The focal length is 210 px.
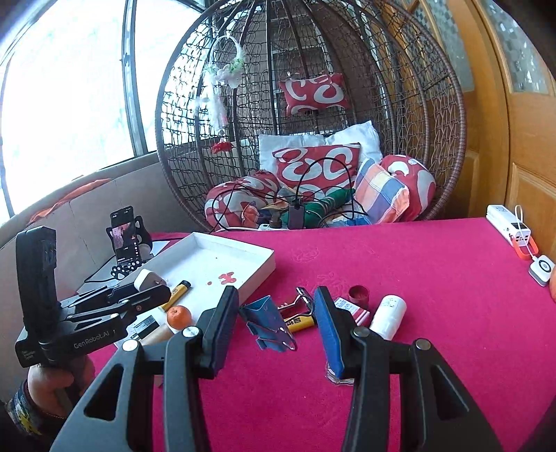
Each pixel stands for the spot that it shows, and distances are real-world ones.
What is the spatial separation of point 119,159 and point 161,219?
0.378 meters

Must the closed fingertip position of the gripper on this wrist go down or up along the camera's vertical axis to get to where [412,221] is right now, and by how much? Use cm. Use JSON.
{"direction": "up", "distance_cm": 6.9}

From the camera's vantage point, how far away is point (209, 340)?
7.0 centimetres

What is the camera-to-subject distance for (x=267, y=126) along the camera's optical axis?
99.4 cm

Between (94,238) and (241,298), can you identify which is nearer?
(241,298)

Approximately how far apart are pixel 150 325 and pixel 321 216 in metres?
0.521

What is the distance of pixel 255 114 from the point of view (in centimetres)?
93.8

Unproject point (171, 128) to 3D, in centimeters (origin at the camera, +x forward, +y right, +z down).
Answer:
(62.8, -37.1, -37.9)

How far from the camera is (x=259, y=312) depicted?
108mm

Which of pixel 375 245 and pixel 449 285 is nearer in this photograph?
pixel 449 285

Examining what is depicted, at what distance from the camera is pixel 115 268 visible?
1.335 feet

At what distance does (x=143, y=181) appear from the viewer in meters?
0.690

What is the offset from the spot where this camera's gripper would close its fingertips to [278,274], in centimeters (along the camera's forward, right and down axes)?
(25.9, 0.5, 3.6)

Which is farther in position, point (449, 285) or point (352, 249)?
point (352, 249)

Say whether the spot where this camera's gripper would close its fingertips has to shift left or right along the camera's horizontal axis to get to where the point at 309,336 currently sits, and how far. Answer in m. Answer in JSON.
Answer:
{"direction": "right", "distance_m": 0.043}

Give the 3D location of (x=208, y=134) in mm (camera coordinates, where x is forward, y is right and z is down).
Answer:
(804, -285, -423)

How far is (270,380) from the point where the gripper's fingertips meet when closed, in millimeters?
154

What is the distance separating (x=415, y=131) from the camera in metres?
0.610

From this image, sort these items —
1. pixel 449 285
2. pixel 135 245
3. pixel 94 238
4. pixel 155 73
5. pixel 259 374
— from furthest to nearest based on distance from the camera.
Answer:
1. pixel 155 73
2. pixel 94 238
3. pixel 135 245
4. pixel 449 285
5. pixel 259 374

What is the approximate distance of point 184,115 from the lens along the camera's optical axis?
0.678 m

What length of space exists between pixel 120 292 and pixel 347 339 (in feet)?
0.753

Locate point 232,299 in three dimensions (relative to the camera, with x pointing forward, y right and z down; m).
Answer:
(0.098, -0.021, 0.031)

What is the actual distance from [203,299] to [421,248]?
42.5 centimetres

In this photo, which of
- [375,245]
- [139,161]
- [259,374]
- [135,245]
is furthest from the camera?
[139,161]

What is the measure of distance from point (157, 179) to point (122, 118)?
0.405 m

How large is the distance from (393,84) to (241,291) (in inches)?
39.68

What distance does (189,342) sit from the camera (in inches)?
2.54
